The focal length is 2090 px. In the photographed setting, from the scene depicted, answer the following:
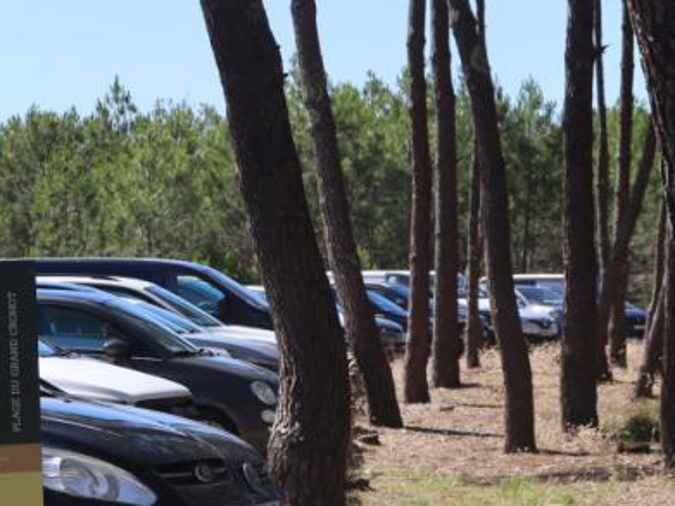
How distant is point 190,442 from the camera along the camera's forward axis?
28.2ft

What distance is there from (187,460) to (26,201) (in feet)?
229

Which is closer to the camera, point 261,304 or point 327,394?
point 327,394

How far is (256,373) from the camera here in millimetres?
16008

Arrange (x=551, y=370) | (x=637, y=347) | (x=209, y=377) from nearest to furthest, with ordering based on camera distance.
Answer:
(x=209, y=377) < (x=551, y=370) < (x=637, y=347)

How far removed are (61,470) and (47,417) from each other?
40 cm

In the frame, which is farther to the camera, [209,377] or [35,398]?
[209,377]

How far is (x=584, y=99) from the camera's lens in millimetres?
21368

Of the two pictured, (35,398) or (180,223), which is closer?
(35,398)

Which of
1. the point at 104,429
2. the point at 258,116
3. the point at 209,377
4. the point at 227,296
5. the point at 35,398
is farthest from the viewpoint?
the point at 227,296

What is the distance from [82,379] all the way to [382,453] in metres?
8.37

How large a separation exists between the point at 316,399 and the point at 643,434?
864cm

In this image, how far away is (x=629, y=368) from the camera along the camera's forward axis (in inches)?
1423

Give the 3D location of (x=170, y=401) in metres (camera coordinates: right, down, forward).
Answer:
(-1.02, 0.91, 12.76)

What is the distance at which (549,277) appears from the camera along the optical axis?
2138 inches

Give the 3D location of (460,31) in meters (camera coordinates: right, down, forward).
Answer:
(1.25, -2.27, 21.88)

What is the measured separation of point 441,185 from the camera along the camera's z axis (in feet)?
89.7

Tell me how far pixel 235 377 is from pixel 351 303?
19.2ft

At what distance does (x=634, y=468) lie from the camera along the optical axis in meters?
17.8

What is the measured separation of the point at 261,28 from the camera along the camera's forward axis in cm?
1139

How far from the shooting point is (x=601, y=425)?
841 inches

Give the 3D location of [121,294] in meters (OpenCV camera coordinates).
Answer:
(-2.00, 0.39, 19.40)

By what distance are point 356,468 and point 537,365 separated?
2010 centimetres
